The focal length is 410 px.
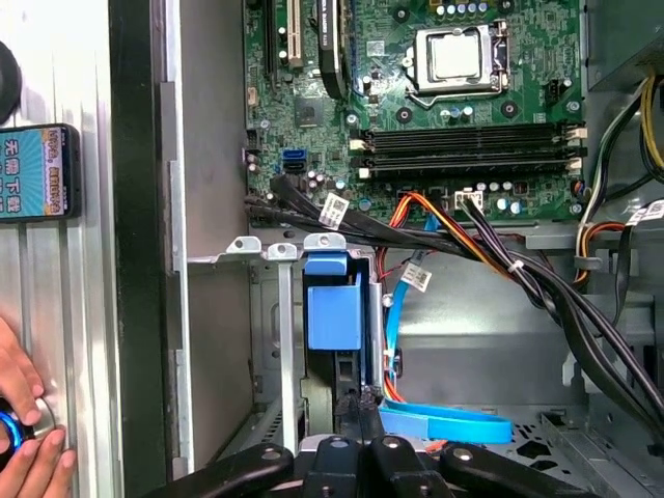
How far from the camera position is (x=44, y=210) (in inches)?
13.37

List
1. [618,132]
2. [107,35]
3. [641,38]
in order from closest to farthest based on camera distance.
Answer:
1. [107,35]
2. [641,38]
3. [618,132]

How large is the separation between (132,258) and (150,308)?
0.068 ft

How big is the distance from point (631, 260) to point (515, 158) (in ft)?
0.319

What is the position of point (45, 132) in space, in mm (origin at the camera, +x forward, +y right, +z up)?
(338, -239, 101)

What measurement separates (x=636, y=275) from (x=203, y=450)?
0.849ft

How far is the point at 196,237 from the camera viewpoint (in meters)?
0.212

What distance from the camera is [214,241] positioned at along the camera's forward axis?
239 millimetres

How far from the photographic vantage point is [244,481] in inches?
3.79

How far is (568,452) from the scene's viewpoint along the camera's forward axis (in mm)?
253

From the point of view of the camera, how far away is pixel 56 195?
33.7cm

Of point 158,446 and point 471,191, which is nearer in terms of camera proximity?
point 158,446

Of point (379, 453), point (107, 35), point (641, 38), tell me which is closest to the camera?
point (379, 453)

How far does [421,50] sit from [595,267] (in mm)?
190

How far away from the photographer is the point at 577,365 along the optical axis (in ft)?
0.826

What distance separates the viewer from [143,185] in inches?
6.21

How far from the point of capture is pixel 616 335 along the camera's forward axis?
0.210 meters

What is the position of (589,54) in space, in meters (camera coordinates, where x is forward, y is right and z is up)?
(0.291, 0.185, 0.143)

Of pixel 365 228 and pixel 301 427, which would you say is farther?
pixel 365 228

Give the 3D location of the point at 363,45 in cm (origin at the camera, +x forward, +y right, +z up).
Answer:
(30.4, 2.3, 15.5)

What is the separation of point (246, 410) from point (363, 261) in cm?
17.9

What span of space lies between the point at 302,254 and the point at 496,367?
213 mm

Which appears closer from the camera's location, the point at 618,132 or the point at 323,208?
the point at 323,208
